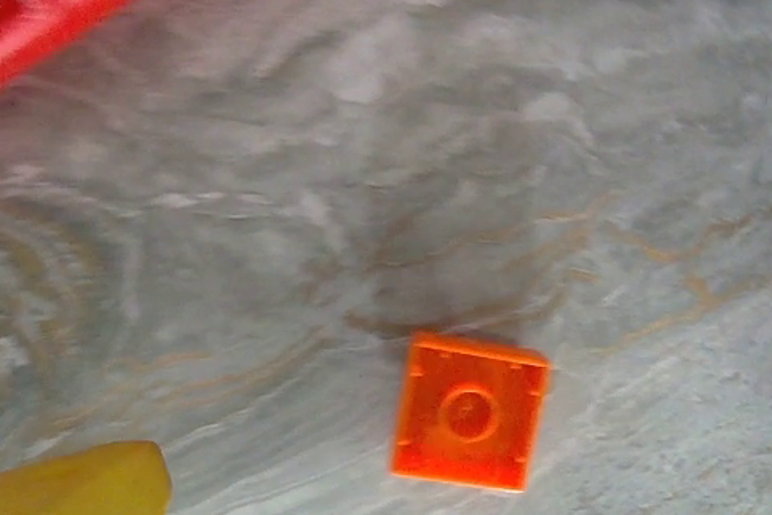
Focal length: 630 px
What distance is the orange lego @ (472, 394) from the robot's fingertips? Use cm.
5.0 cm
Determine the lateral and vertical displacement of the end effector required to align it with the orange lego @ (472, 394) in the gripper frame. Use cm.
0.1 cm to the left, 2.2 cm down
